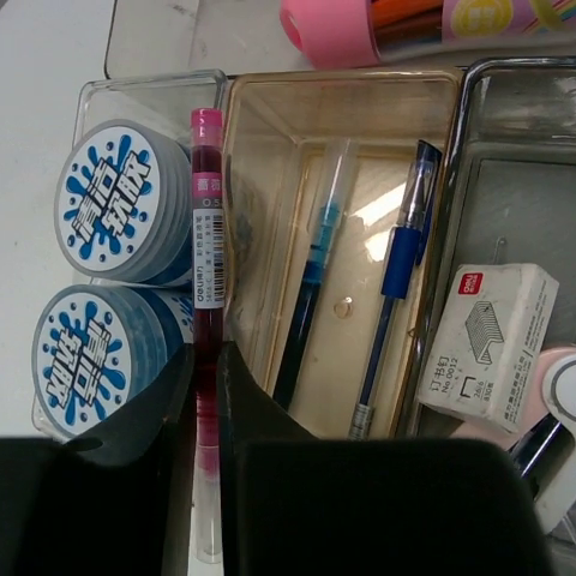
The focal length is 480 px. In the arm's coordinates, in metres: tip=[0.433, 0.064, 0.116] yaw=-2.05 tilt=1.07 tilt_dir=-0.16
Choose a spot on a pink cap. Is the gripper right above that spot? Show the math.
Pink cap: pixel (330, 30)
Spot straight below the gripper: (309, 348)
Error right in the image: about 0.030 m
Error up in the image: about 0.125 m
Image right, in the arm's axes = (cos(yaw), sin(yaw)) = (cos(-2.05), sin(-2.05)) = (-0.461, -0.887)
Image up, in the arm's axes = (-sin(yaw), cos(yaw)) = (0.887, -0.461)
Move = error right * image right + error up * image up = 0.030 * (-0.461, -0.887) + 0.125 * (0.887, -0.461) = (0.097, -0.084) m
Target = tip + move = (0.433, 0.064) + (0.097, -0.084) = (0.530, -0.020) m
Length of the move = sqrt(0.097^2 + (-0.084)^2) = 0.128 m
Lined up (within 0.02 m)? 0.128 >= 0.02, so no
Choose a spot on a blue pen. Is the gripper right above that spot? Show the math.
Blue pen: pixel (419, 191)
Spot straight below the gripper: (309, 348)
Error right in the image: about 0.054 m
Error up in the image: about 0.065 m
Image right, in the arm's axes = (cos(yaw), sin(yaw)) = (cos(-2.05), sin(-2.05)) = (-0.461, -0.887)
Image up, in the arm's axes = (-sin(yaw), cos(yaw)) = (0.887, -0.461)
Move = error right * image right + error up * image up = 0.054 * (-0.461, -0.887) + 0.065 * (0.887, -0.461) = (0.033, -0.078) m
Target = tip + move = (0.433, 0.064) + (0.033, -0.078) = (0.466, -0.014) m
Length of the move = sqrt(0.033^2 + (-0.078)^2) = 0.085 m
Lined up (within 0.02 m)? 0.085 >= 0.02, so no
